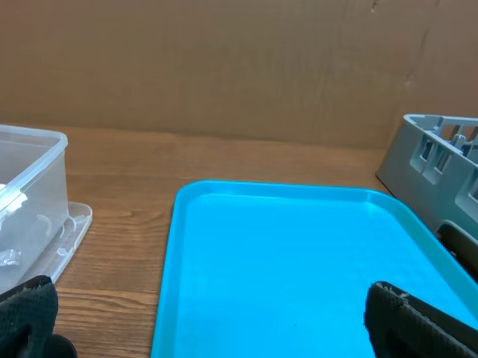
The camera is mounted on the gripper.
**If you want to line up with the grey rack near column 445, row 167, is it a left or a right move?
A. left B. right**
B

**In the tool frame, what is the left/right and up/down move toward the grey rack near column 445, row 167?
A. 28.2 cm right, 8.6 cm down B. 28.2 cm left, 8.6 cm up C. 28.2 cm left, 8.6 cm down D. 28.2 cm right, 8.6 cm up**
A

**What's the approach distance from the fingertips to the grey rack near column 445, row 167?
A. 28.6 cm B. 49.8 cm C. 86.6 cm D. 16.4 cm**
A

